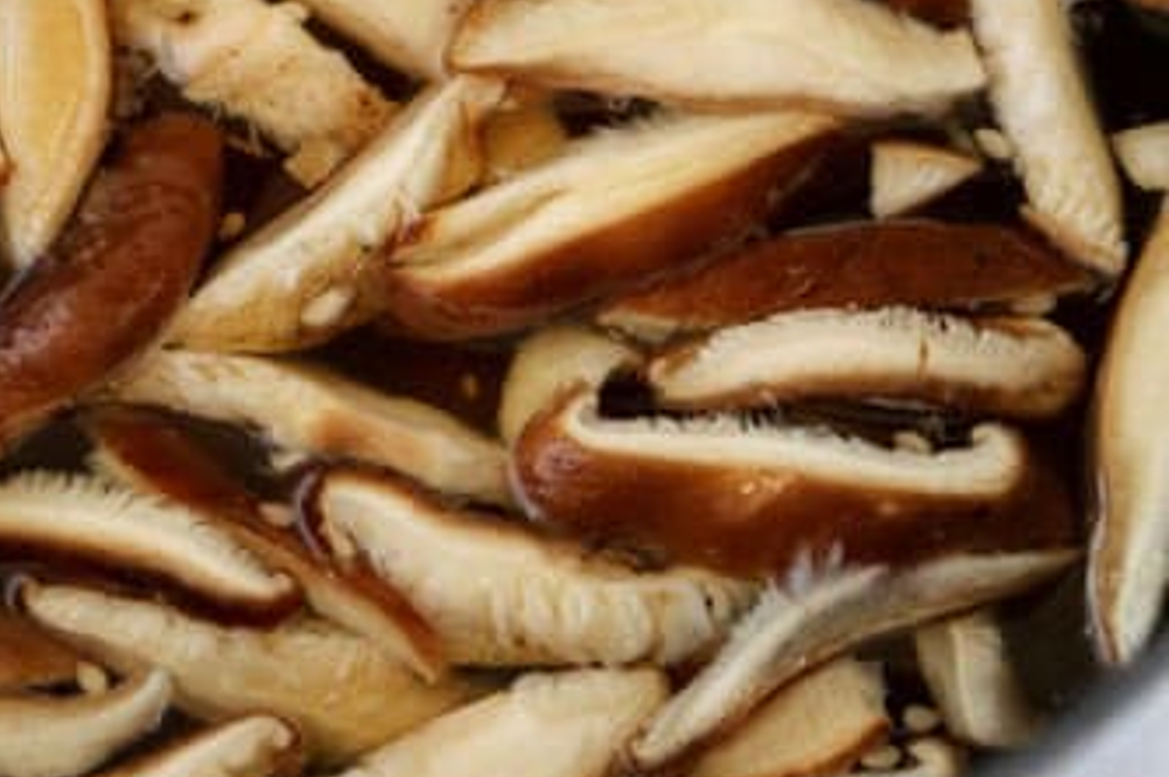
**what length is the sliced shiitake mushroom seen at (775, 491)
Use a full sentence.**
The longest measurement of the sliced shiitake mushroom seen at (775, 491) is around 4.7 centimeters.

